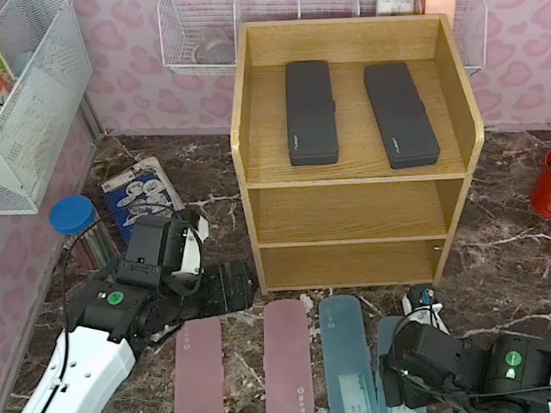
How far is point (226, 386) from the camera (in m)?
0.868
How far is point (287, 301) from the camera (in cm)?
96.7
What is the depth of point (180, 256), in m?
0.626
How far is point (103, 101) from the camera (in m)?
1.207
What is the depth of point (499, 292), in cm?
97.4
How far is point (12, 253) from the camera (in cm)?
96.6
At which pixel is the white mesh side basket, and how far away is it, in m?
(7, 167), 0.736 m
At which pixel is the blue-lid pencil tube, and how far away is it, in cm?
(89, 245), 87.5 cm
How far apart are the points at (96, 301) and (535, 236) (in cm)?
82.8
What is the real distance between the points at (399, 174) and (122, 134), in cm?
79.8
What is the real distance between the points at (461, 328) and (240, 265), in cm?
43.8
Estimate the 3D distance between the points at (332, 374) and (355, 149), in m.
0.377
